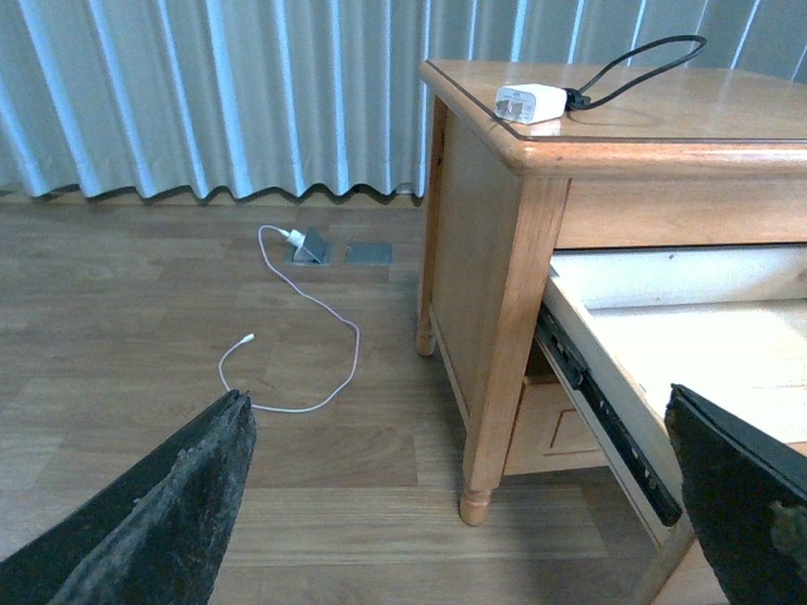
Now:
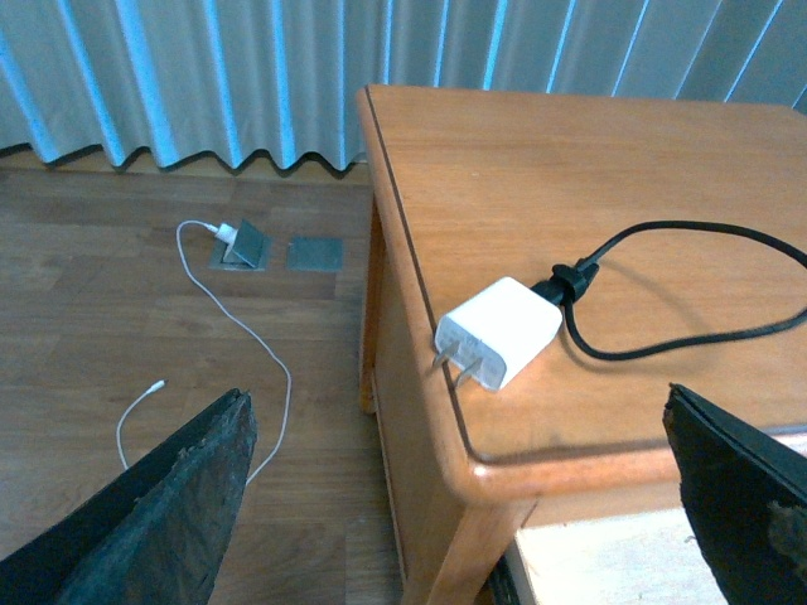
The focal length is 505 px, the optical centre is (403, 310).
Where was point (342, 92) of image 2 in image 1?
[388, 129]
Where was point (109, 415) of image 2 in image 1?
[211, 357]
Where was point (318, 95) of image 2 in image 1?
[369, 132]
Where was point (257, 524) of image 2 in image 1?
[339, 427]
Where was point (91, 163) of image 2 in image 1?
[180, 199]
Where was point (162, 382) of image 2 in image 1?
[251, 335]
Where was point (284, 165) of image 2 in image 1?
[339, 192]
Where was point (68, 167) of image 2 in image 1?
[162, 202]
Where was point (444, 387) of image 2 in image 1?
[501, 126]
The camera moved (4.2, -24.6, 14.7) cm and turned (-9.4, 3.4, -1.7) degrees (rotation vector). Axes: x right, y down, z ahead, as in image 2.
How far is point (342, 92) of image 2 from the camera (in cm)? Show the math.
In image 1: (388, 129)
Lens distortion: small
With the camera's turn undone = (388, 129) rotated by (9.4, -3.4, 1.7) degrees = (363, 27)
Shift in y = 27 − 92 = -65 px
Pixels from centre = 27 − 310 = -283 px
Depth = (focal length × move down − pixels from centre × move ahead) ÷ shift = (505 × (-24.6) − (-283) × 14.7) ÷ (-65) = (-12423 − (-4160.1)) ÷ (-65) = -8262.9 ÷ (-65) = 127.1 cm
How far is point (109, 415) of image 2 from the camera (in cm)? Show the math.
In image 1: (211, 357)
Lens distortion: small
With the camera's turn undone = (211, 357) rotated by (9.4, -3.4, 1.7) degrees = (176, 268)
Shift in y = 268 − 415 = -147 px
Pixels from centre = 268 − 310 = -42 px
Depth = (focal length × move down − pixels from centre × move ahead) ÷ shift = (505 × (-24.6) − (-42) × 14.7) ÷ (-147) = (-12423 − (-617.4)) ÷ (-147) = -11805.6 ÷ (-147) = 80.3 cm
